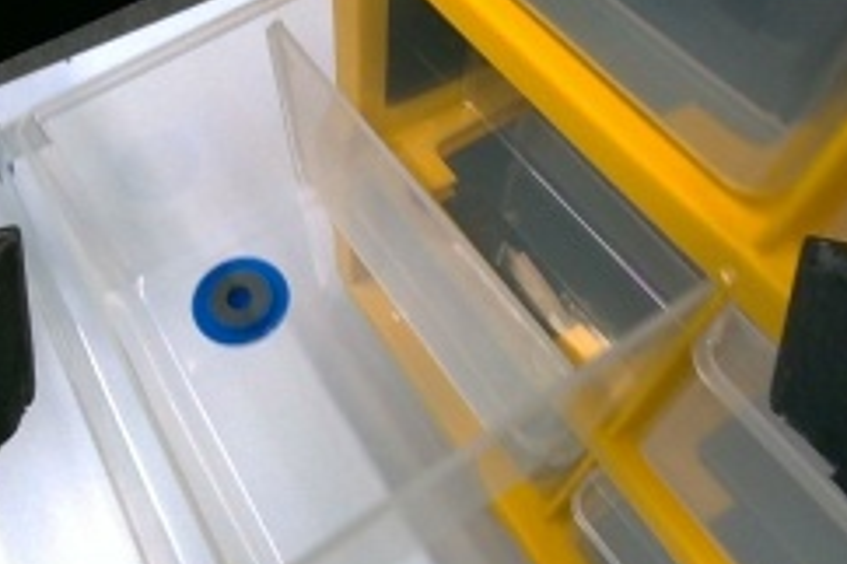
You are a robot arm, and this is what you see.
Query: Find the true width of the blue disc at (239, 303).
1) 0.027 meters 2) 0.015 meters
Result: 1
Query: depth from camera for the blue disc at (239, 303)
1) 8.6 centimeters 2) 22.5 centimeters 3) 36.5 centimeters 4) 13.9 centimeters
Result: 2
